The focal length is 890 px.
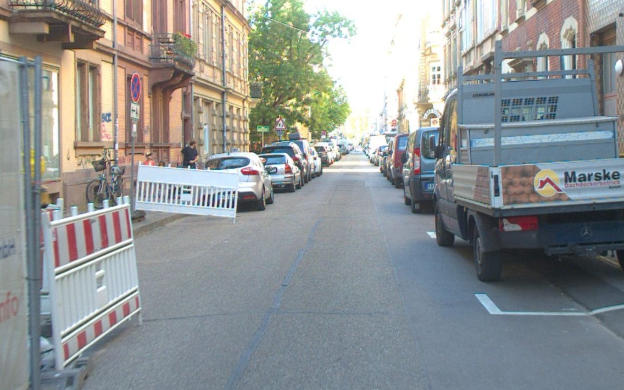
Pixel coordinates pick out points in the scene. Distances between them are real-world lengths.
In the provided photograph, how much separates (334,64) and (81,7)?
5353 cm

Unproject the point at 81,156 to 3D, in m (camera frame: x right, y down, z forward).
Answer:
(-5.61, -0.91, 21.89)

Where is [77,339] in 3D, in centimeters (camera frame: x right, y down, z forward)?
(-160, 93, 620)

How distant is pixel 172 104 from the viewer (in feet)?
107

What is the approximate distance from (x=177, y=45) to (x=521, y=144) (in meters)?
20.1

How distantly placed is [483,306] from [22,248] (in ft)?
15.5

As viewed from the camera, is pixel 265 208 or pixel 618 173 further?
pixel 265 208

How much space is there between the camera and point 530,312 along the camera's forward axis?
8.05m

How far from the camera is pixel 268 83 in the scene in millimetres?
65869

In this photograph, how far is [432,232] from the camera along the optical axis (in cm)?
1538

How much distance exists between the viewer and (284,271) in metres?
10.6

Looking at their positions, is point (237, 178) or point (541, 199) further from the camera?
point (237, 178)

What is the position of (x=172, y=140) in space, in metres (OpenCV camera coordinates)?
(-5.06, -1.89, 32.37)

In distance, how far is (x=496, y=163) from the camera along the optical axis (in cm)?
1083

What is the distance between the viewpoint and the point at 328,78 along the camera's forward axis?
74.5 metres

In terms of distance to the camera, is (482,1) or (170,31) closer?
(170,31)

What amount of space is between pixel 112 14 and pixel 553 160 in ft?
58.6

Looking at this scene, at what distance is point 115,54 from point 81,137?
3.25 metres

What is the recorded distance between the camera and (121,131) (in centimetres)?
2552

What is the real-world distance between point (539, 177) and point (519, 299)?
1181 millimetres

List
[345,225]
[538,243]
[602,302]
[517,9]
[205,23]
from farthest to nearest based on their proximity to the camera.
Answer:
[205,23]
[517,9]
[345,225]
[538,243]
[602,302]

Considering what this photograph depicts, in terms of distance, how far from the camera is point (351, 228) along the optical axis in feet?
53.1

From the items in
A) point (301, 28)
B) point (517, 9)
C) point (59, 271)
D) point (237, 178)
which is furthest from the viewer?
point (301, 28)
